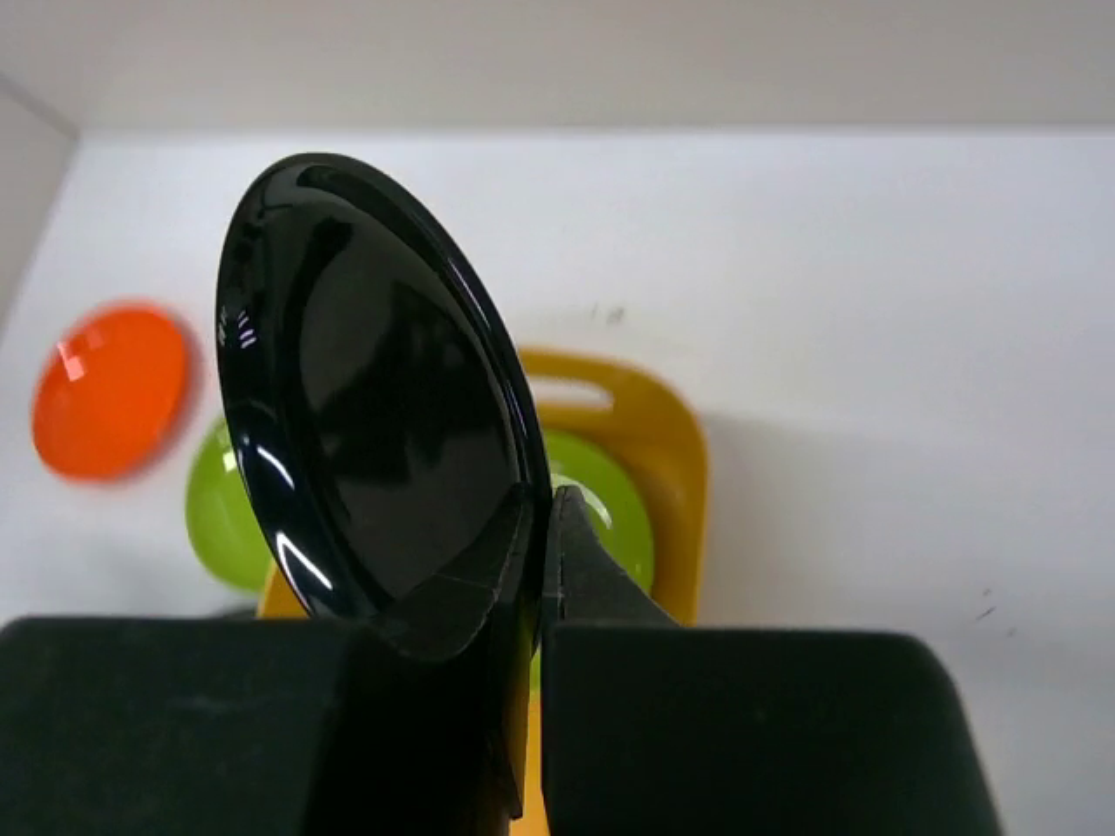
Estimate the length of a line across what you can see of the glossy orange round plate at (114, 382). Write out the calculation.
Physical size ≈ 14.5 cm
Edge pixels: (74, 476), (149, 305)
Apparent size = √((149 − 74)² + (476 − 305)²) = 187 px
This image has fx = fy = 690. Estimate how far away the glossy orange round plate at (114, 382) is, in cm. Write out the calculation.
Distance from the camera = focal length × physical size ÷ apparent size = 690 × 14.5 ÷ 187 = 53.5 cm
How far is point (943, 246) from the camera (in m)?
0.407
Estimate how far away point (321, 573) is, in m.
0.184
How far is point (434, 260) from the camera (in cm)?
14.0
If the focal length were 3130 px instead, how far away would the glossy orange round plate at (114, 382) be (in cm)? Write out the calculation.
Distance from the camera = focal length × physical size ÷ apparent size = 3130 × 14.5 ÷ 187 = 242.7 cm
